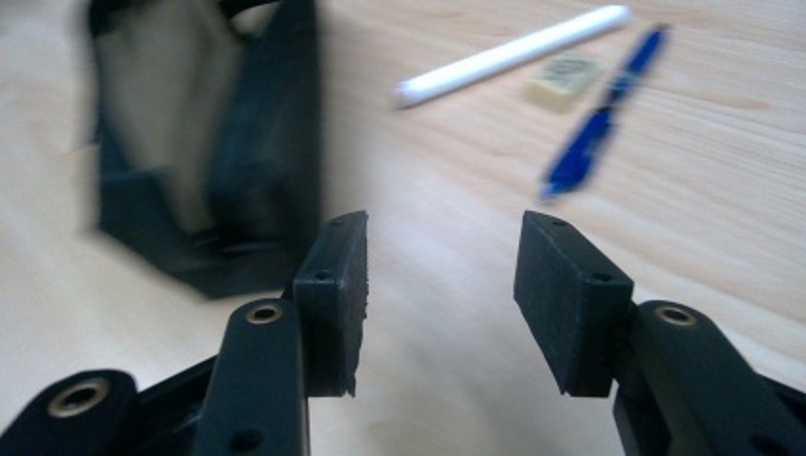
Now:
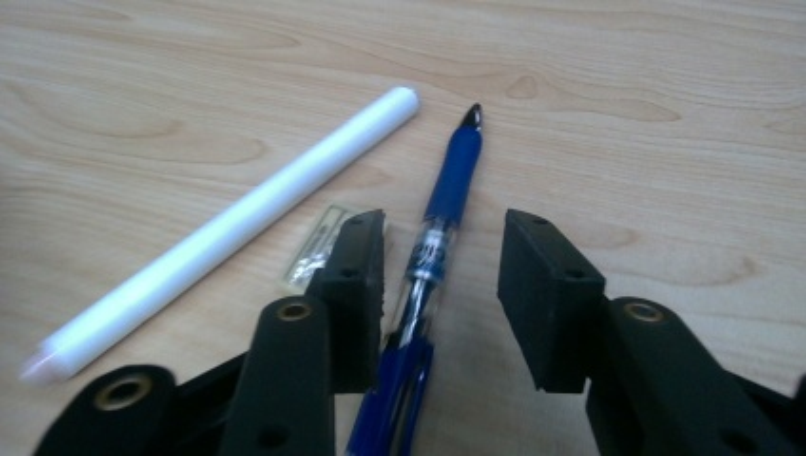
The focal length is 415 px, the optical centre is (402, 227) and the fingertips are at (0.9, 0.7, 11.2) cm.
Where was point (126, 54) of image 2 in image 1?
out of view
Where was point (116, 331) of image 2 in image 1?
[438, 89]
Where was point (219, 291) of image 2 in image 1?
[487, 90]
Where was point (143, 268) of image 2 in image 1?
[448, 64]
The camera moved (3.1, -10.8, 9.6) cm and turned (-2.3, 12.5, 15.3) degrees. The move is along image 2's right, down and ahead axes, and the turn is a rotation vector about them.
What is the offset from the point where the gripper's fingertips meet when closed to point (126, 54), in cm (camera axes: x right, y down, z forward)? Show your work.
In image 1: out of view, so can't triangulate
Depth ≈ 19.7 cm
Right of the camera ≈ -13.3 cm
Down from the camera ≈ -8.3 cm
Offset = (right, down, depth) - fingertips = (-13.3, -8.3, 19.7) - (0.9, 0.7, 11.2) = (-14.2, -9.0, 8.5) cm
Is that point where the fingertips would close? no
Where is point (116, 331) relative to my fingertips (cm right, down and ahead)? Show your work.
In image 1: (438, 89)
Lens distortion: small
With the camera's turn undone = (438, 89) rotated by (2.3, -12.5, -15.3) degrees = (307, 76)
Shift in y = 76 - 331 = -255 px
Pixels from centre = 76 - 227 = -151 px
Depth = (focal length × move down - pixels from centre × move ahead) / shift = (415 × (-10.8) - (-151) × 9.6) / (-255) = (-4482 - (-1449.6)) / (-255) = -3032.4 / (-255) = 11.9 cm
Right of the camera = (x - centre x) × depth / focal length = (116 - 402) × 11.9 / 415 = -8.2 cm
Down from the camera = (y - centre y) × depth / focal length = (331 - 227) × 11.9 / 415 = 3.0 cm
Offset = (right, down, depth) - fingertips = (-8.2, 3.0, 11.9) - (0.9, 0.7, 11.2) = (-9.1, 2.3, 0.7) cm
Is that point where the fingertips would close? no
